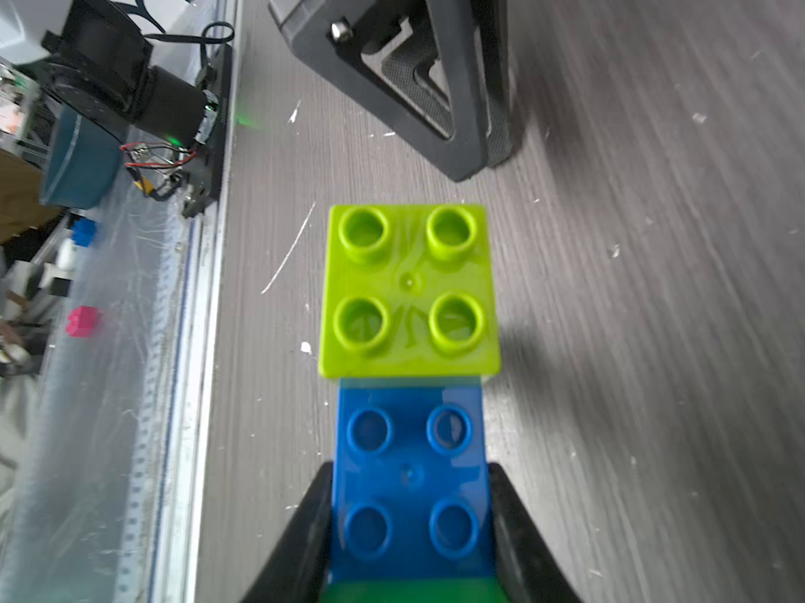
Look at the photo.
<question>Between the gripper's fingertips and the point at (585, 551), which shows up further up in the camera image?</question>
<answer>the gripper's fingertips</answer>
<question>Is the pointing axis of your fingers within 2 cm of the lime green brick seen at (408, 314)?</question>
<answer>no</answer>
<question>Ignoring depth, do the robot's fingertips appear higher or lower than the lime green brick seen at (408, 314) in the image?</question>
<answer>lower</answer>
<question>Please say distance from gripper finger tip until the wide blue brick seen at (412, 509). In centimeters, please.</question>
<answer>2.4</answer>
